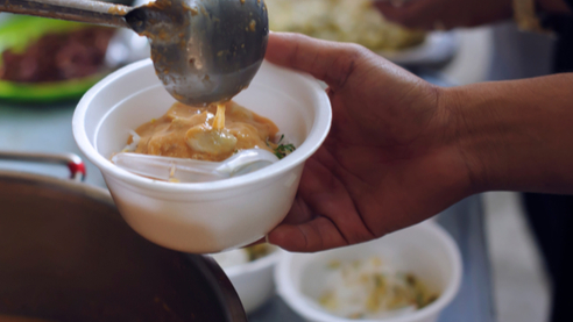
camera to the green plastic tray distance pls
Use inches. Round it.
42
Check whether the white bowl with noodles at (214, 199) measures more than 7in from side to side.
No.
